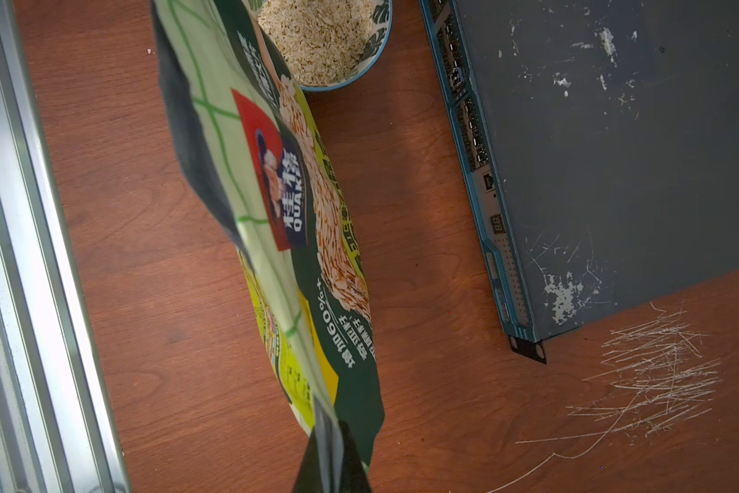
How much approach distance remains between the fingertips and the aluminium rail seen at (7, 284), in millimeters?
Roughly 154 millimeters
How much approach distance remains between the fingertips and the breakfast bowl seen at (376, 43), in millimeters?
Roughly 224 millimeters
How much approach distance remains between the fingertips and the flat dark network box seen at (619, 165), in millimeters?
Roughly 219 millimeters
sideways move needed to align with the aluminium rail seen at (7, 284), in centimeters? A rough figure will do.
Left by 27 centimeters
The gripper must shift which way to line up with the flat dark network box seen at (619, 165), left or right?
Right
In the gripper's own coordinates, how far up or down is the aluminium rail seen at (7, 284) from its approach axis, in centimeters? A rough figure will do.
Down by 4 centimeters
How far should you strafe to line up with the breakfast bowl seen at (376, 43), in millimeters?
Right by 31 millimeters
